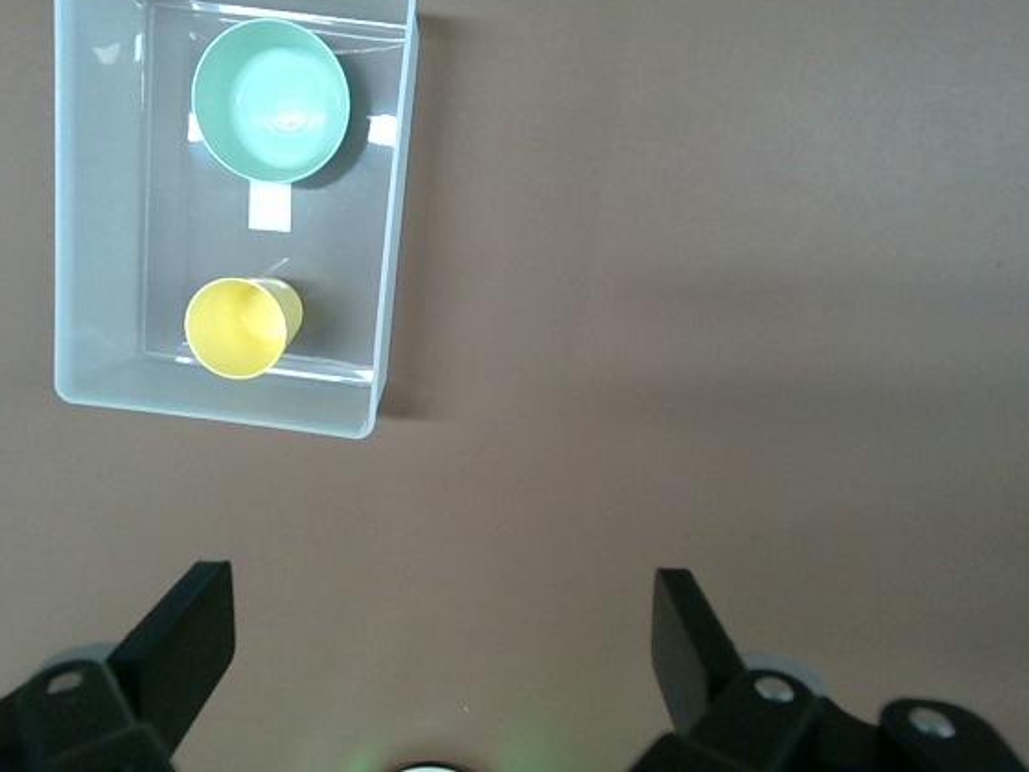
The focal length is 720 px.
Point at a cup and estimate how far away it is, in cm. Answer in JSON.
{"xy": [240, 319], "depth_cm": 57.6}
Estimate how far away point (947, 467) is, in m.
0.623
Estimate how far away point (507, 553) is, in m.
0.650
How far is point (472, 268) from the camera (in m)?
0.601
